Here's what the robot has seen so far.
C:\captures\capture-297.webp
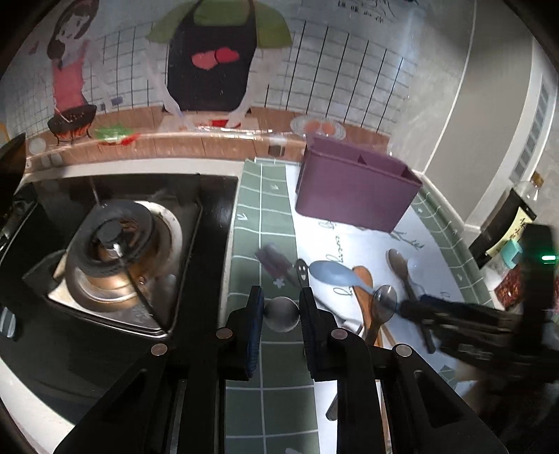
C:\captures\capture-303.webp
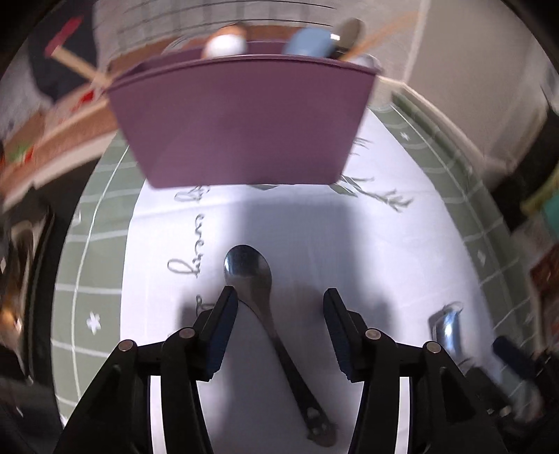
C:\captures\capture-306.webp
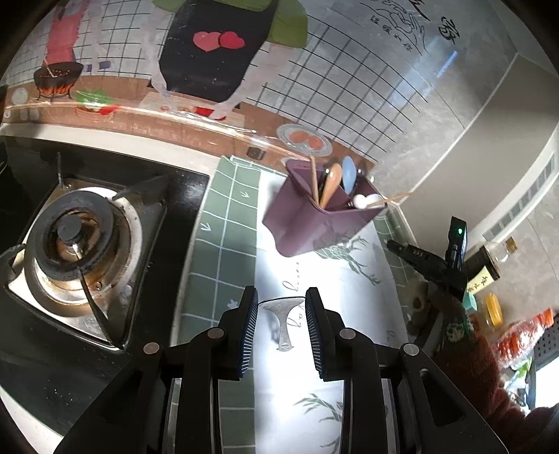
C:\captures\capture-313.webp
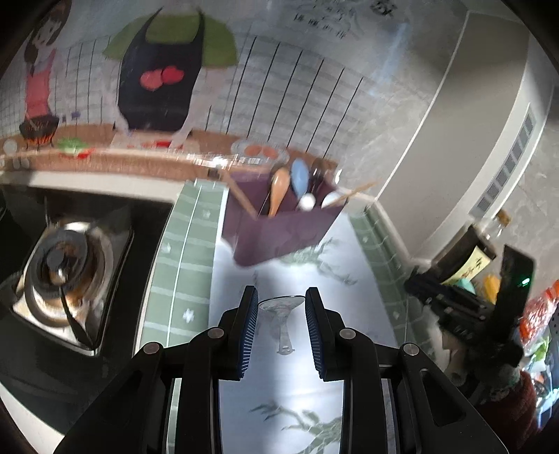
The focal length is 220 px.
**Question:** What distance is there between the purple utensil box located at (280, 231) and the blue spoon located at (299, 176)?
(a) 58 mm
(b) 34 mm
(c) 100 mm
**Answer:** c

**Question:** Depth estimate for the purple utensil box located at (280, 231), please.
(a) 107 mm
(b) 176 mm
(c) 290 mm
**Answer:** c

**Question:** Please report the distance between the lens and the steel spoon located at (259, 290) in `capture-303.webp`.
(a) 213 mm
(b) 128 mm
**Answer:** b

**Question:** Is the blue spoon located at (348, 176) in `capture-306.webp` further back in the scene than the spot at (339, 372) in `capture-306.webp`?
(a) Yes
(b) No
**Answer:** a

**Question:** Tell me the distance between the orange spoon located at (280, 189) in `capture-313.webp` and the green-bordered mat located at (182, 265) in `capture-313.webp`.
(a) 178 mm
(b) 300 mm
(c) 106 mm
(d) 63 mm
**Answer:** a

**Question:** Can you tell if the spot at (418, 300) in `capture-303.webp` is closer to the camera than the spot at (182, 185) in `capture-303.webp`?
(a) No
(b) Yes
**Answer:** b

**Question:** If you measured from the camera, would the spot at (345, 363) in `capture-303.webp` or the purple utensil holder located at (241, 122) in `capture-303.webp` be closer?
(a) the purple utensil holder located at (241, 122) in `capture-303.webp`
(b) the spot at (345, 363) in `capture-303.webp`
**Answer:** b

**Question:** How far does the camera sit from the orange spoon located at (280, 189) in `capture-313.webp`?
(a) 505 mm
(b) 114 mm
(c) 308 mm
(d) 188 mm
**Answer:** c

